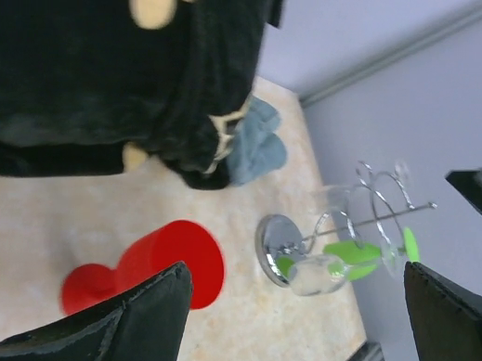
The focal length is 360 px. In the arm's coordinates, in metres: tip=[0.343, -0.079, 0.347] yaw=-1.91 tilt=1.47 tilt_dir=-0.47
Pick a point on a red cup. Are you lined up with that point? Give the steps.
Red cup: at (182, 240)
Where the gripper would land, going straight down: (9, 359)
Error right in the picture ≈ 0.053 m
Error up in the picture ≈ 0.093 m
Picture right, in the arm's axes = (cos(yaw), sin(yaw)) = (cos(-1.91), sin(-1.91)) = (-0.333, -0.943)
Picture up, in the arm's axes = (-sin(yaw), cos(yaw)) = (0.943, -0.333)
Move = error right · picture right + error up · picture up = 0.053 · (-0.333, -0.943) + 0.093 · (0.943, -0.333) = (0.070, -0.081) m
Target = tip + move = (0.343, -0.079) + (0.070, -0.081) = (0.413, -0.160) m
Distance to move = √(0.070² + (-0.081)²) = 0.107 m
Lined up (within 0.02 m)? 0.107 ≥ 0.02, so no
